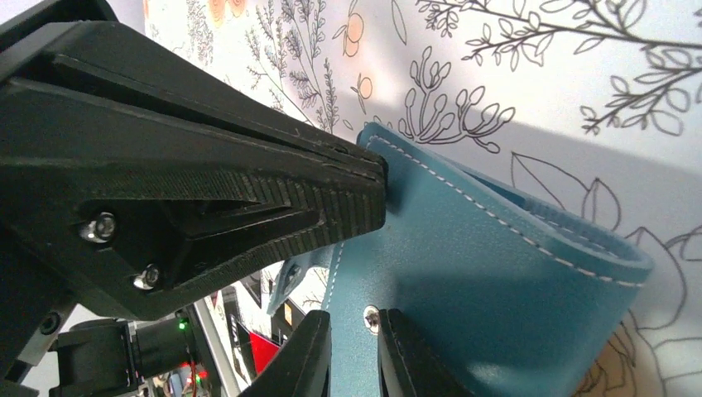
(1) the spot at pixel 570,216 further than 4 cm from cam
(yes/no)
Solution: Yes.
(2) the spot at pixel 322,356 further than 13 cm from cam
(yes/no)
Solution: No.
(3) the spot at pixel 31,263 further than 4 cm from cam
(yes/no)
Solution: Yes.
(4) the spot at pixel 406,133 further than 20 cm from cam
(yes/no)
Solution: No.
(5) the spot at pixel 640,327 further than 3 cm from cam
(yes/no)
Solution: Yes.
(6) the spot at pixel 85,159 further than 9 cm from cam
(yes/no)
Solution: No.
